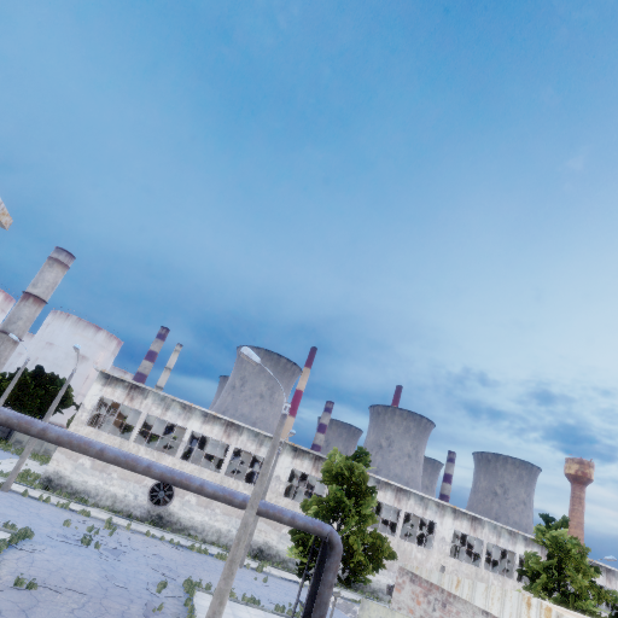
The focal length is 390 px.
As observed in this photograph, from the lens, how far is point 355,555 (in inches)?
686

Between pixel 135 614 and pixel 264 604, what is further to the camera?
pixel 264 604

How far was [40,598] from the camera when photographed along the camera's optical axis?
42.1 feet

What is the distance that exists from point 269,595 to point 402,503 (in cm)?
1838

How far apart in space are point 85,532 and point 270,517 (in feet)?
46.9

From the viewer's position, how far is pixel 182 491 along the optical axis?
1240 inches

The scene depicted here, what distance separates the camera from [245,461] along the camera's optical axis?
167ft

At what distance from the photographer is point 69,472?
29443mm

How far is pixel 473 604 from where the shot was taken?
10735 mm

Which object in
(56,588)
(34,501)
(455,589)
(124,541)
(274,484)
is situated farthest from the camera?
(274,484)

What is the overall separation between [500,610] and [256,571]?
23.1 metres

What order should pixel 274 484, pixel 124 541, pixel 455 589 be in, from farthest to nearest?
pixel 274 484 > pixel 124 541 > pixel 455 589

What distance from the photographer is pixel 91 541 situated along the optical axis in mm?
19907

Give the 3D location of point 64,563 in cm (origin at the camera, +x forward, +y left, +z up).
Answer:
(1656, 1112, -1162)

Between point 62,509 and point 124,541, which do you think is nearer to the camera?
point 124,541

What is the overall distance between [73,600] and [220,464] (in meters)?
45.0

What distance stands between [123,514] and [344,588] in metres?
20.1

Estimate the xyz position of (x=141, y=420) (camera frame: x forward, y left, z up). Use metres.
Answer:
(32.36, 14.45, -9.80)

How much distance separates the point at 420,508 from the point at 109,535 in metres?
28.3

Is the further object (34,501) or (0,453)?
(0,453)

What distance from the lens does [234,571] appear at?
11736 mm

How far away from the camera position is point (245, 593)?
20.1 metres

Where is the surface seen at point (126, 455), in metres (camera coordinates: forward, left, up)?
(14.62, 7.19, -5.83)
